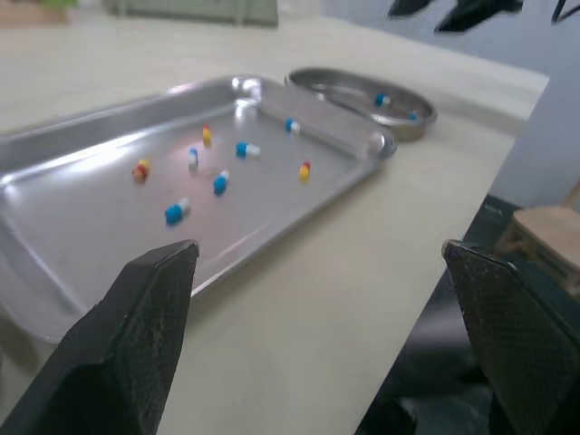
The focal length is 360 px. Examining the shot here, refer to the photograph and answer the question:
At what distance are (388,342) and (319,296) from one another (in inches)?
1.75

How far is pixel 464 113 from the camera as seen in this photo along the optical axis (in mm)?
463

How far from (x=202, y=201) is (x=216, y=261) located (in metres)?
0.076

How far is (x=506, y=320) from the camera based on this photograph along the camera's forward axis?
2.93 inches

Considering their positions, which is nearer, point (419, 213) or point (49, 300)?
point (49, 300)

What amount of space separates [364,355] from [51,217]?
0.696 ft

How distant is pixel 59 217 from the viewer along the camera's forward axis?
22.7 centimetres

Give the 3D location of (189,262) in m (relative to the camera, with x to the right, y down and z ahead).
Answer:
(-0.028, 0.012, 0.094)

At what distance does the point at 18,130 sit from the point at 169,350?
0.897 feet

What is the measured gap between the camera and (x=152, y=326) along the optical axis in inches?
2.74

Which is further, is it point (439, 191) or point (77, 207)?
point (439, 191)

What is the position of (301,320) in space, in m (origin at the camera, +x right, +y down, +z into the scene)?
(0.003, 0.056, 0.192)

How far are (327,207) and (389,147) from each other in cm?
9.6

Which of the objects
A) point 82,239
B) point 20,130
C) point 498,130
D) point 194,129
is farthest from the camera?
point 498,130

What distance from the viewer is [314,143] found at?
347mm

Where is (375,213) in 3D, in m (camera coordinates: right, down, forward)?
(0.061, -0.003, 0.272)

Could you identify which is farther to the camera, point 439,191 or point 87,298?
point 439,191

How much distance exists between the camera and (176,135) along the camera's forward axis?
0.327 meters

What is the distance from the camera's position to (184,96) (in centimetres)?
35.8

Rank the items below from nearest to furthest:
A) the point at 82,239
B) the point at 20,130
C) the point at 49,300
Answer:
the point at 49,300
the point at 82,239
the point at 20,130

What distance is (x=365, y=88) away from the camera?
1.478ft

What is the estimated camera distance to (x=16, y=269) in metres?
0.177

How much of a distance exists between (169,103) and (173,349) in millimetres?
316
